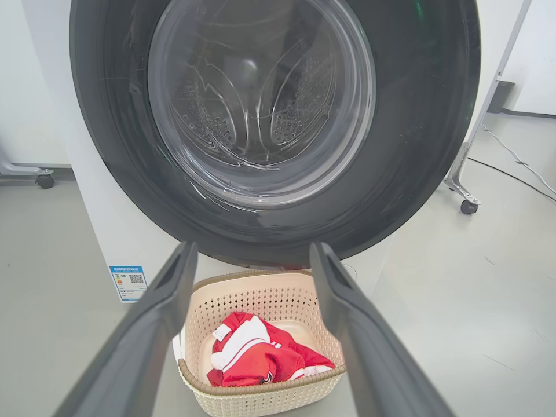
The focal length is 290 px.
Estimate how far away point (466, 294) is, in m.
0.727
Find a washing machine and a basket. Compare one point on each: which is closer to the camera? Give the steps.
Washing machine: pixel (265, 116), depth ~ 47.7 cm
Basket: pixel (270, 294), depth ~ 58.3 cm
Depths: 47.7 < 58.3
Closer to the camera: washing machine
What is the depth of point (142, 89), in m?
0.411
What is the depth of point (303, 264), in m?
0.433
